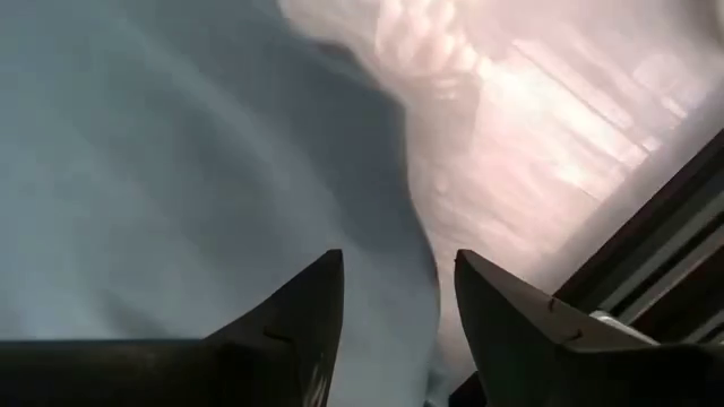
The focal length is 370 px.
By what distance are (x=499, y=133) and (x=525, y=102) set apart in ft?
0.05

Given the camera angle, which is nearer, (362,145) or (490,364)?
(490,364)

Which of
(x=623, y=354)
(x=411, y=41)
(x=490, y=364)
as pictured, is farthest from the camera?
(x=411, y=41)

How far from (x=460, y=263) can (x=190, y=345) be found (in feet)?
0.26

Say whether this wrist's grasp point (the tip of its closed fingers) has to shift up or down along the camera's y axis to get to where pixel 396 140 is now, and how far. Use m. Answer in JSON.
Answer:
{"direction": "up", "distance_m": 0.042}

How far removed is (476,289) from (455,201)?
6.3 cm

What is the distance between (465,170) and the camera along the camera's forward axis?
14.1 centimetres

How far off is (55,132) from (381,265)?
0.12 m

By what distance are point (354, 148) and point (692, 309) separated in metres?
0.17

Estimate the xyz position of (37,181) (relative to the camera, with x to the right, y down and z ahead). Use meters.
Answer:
(-0.108, -0.008, 0.121)

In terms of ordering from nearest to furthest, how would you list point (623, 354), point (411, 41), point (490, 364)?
1. point (623, 354)
2. point (490, 364)
3. point (411, 41)

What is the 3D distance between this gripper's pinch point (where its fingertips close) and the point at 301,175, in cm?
4.9

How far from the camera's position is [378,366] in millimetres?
180

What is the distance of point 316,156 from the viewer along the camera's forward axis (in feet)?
0.43

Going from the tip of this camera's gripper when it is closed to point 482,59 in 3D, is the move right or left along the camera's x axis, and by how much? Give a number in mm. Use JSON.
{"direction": "right", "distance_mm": 30}

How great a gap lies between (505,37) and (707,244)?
12.2cm

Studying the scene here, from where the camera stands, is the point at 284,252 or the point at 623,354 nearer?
the point at 623,354

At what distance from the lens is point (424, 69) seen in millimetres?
123

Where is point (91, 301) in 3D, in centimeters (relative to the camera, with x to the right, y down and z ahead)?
(-10.7, 3.8, 14.3)

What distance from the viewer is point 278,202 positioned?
0.443ft

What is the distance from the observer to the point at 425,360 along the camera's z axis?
7.17 inches

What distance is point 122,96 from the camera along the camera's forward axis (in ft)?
0.37

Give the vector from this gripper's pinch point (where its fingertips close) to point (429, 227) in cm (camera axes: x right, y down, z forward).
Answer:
(1.7, -0.9, 4.1)

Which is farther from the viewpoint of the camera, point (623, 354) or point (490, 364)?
point (490, 364)

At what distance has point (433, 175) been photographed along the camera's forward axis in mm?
140

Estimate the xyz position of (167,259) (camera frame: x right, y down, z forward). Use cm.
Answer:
(-7.5, 2.1, 14.0)

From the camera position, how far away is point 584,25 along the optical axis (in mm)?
123
